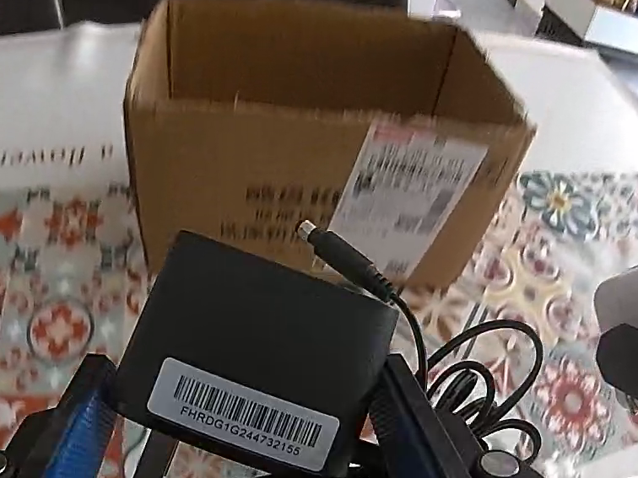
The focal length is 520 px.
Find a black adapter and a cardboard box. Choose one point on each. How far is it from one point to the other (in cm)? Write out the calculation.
Black adapter: at (250, 358), depth ≈ 10.2 cm
Cardboard box: at (208, 77), depth ≈ 41.5 cm
Gap in the image plane ≈ 15.7 cm
Depth gap = 41.5 - 10.2 = 31.3 cm
Straight-line distance = sqrt(gap in the image plane^2 + depth gap^2) = sqrt(15.7^2 + 31.3^2) = 35.0 cm
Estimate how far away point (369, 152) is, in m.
0.281
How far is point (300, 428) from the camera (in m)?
0.097
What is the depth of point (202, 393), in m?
0.099
